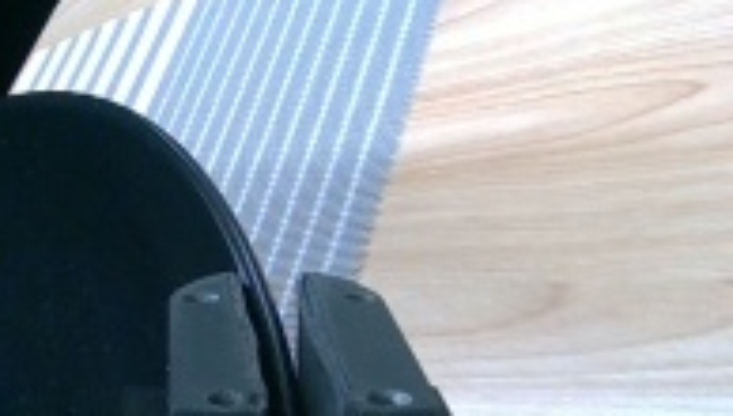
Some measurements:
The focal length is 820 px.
pixel [462, 17]/pixel [126, 172] farther from lens: pixel [462, 17]
sensor-to-pixel [103, 54] distance: 45 centimetres
pixel [137, 296] or pixel [647, 255] nearer camera: pixel [137, 296]
estimated depth of pixel [715, 342]: 20 centimetres
Euclidean pixel [126, 172]–pixel [647, 402]: 13 centimetres
depth reading for pixel [647, 402]: 19 centimetres
